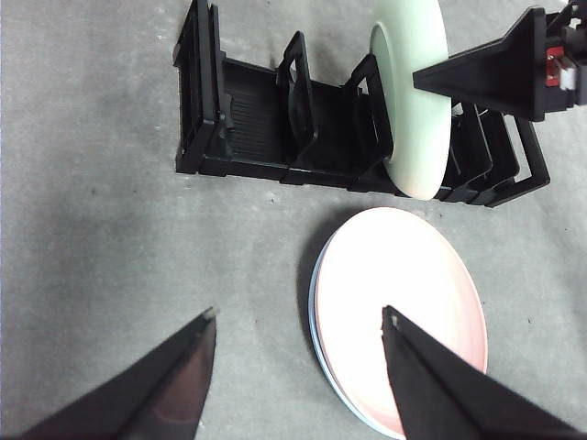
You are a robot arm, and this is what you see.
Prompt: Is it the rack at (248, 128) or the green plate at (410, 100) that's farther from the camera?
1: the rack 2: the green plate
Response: 1

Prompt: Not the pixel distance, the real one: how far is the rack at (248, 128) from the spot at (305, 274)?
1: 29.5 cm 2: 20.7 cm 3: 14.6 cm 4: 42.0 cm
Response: 3

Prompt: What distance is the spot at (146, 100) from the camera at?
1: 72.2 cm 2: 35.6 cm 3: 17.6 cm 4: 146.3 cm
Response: 2

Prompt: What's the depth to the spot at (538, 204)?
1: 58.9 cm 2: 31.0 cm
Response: 1

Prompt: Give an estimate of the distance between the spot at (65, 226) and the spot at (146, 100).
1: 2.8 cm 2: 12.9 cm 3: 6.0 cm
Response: 2

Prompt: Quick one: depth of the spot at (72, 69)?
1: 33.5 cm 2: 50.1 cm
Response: 1

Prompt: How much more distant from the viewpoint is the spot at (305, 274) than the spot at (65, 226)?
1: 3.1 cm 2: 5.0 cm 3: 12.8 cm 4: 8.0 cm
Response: 4

